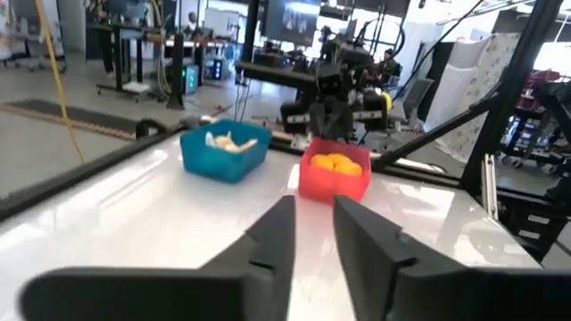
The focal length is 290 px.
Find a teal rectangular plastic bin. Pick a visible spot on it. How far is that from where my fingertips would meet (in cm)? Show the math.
Where the fingertips would meet: at (314, 214), depth ≈ 11.0 cm
Teal rectangular plastic bin: at (223, 165), depth ≈ 50.7 cm
Ahead = object depth − fingertip depth = 50.7 − 11.0 = 39.7 cm
Right of the fingertips ≈ -12.3 cm
Down from the fingertips ≈ -1.6 cm
Distance = √(ahead² + right² + down²) = √(39.7² + (-12.3)² + (-1.6)²) = 41.6 cm
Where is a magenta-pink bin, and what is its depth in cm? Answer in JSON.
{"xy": [333, 184], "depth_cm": 49.7}
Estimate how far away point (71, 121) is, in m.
2.690
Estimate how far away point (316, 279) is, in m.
0.340
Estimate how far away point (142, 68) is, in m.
3.775
